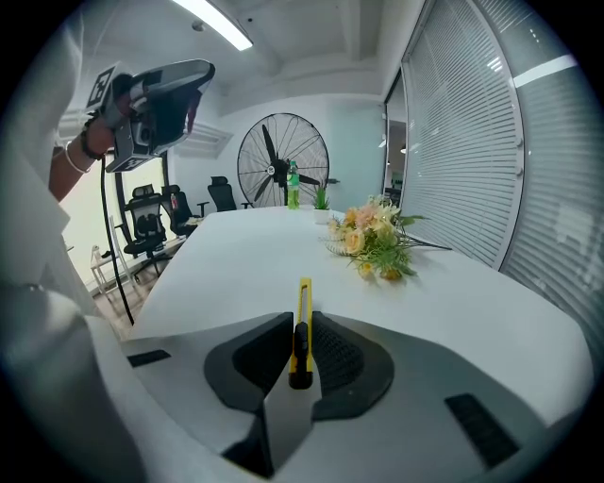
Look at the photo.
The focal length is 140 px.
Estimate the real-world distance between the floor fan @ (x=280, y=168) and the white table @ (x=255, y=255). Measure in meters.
0.904 meters
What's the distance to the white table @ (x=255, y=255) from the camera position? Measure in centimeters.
25.4 centimeters
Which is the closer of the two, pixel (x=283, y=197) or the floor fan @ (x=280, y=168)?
the floor fan @ (x=280, y=168)
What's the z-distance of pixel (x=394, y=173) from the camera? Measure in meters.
2.159 meters
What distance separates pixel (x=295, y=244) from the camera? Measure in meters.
0.299 meters
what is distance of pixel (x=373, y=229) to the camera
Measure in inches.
9.1 inches
